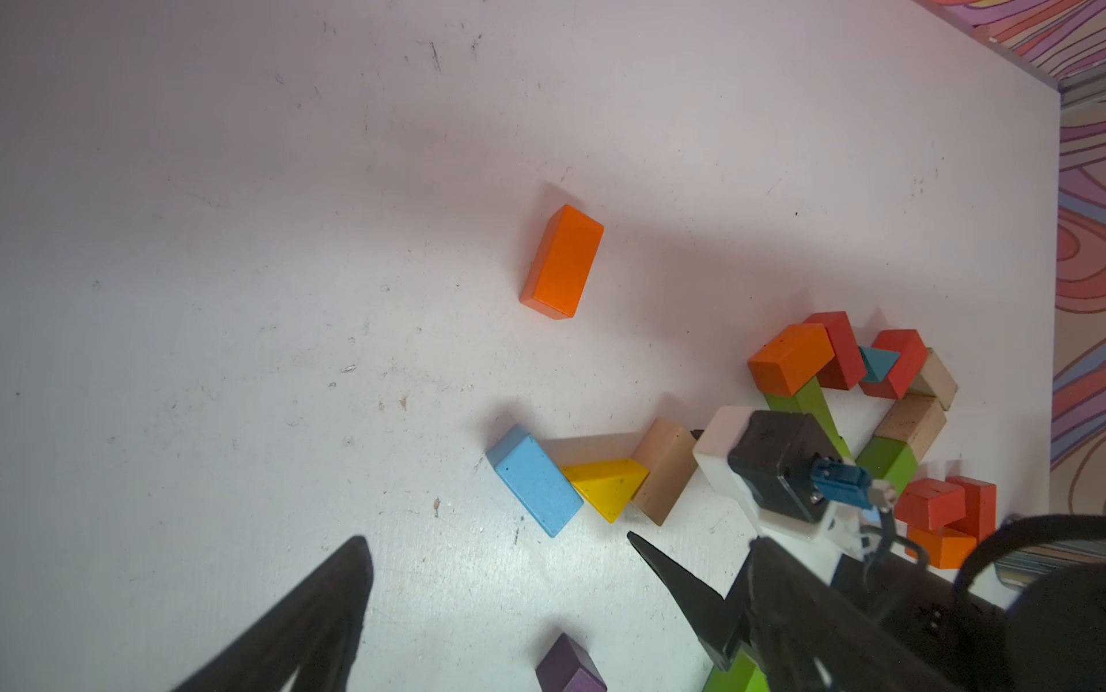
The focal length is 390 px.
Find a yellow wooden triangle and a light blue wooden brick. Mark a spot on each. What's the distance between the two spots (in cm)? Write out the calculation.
Yellow wooden triangle: pixel (608, 481), depth ≈ 24.7 cm
Light blue wooden brick: pixel (520, 459), depth ≈ 22.8 cm
Gap across the image ≈ 5.8 cm
Depth gap = 24.7 − 22.8 = 1.9 cm
Total distance = √(gap across the image² + depth gap²) = √(5.8² + 1.9²) = 6.1 cm
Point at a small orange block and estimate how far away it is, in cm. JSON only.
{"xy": [946, 544], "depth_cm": 38.0}
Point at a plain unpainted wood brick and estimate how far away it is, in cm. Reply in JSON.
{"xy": [912, 424], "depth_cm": 36.8}
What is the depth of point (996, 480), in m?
0.465
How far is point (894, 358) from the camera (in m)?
0.347
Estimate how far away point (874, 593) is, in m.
0.187
